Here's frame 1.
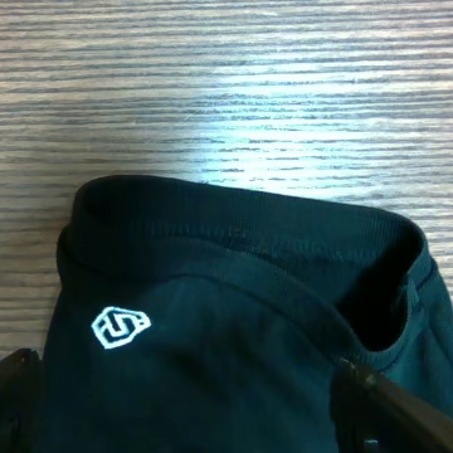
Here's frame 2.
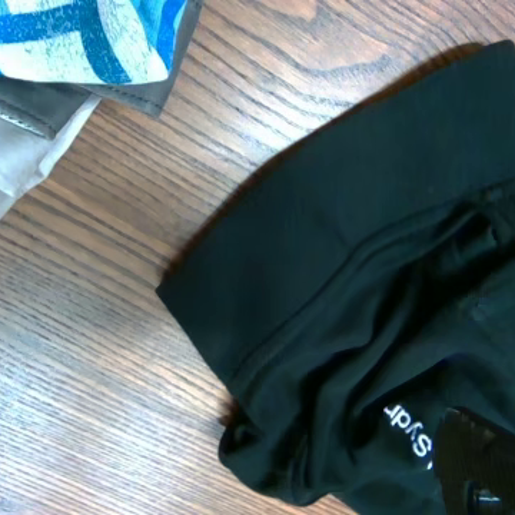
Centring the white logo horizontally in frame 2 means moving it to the left.
